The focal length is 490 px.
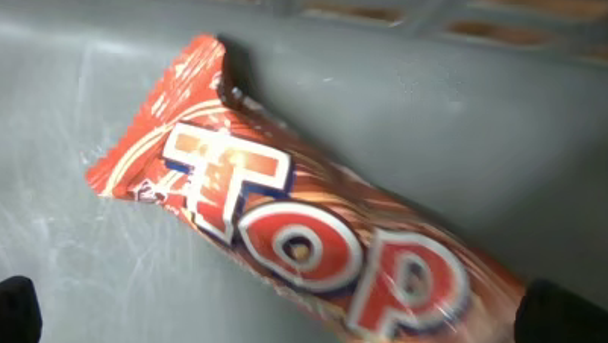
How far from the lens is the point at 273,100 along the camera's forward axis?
147mm

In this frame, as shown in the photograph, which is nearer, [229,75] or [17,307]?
[17,307]

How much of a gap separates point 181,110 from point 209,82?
11mm

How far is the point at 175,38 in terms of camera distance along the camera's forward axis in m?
0.142

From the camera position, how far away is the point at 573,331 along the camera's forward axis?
0.268ft

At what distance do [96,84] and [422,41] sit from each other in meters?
0.099

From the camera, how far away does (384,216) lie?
5.34 inches

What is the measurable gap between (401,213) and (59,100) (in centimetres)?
10.8

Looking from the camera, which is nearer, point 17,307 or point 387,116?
point 17,307

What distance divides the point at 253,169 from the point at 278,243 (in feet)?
0.067

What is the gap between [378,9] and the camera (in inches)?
4.68

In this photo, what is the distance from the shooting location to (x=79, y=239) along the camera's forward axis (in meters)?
0.152

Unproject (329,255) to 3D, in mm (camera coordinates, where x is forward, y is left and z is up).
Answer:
(128, -6, -21)

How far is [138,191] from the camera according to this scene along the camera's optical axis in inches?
5.13

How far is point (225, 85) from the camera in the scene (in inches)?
5.12

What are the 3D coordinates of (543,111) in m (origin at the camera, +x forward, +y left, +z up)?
(0.149, -0.071, 0.018)

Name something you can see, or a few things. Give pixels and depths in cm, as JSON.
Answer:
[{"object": "red snack bar", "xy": [304, 239], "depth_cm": 12.7}]
